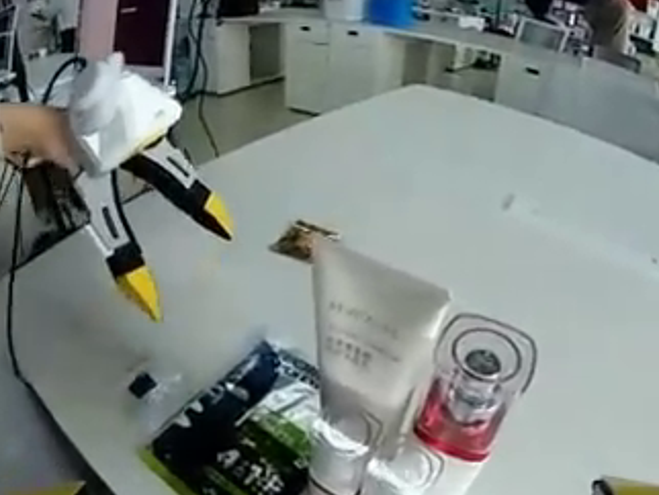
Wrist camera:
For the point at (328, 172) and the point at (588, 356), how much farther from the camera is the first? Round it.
around 30cm
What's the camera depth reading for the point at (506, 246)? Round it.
around 50cm
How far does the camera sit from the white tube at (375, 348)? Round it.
around 17cm
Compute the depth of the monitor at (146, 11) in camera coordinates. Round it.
around 55cm
